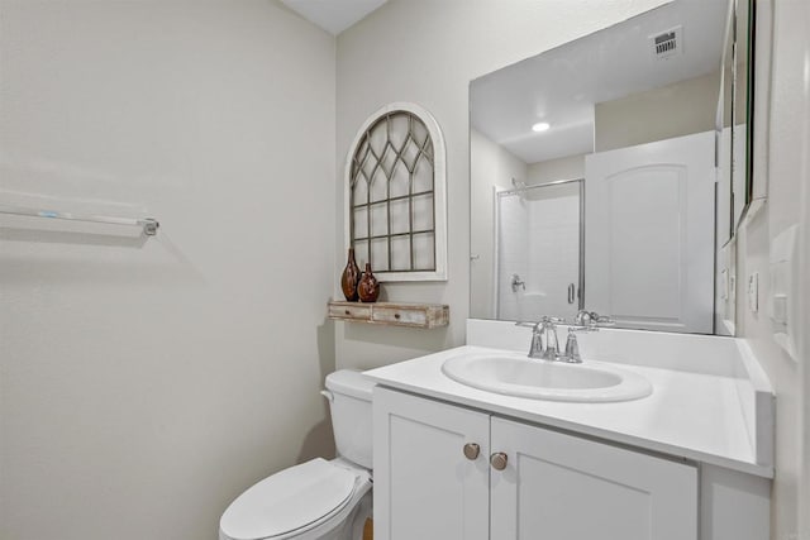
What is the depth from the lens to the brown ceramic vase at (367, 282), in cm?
169.4
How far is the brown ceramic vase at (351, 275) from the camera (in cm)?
174.5
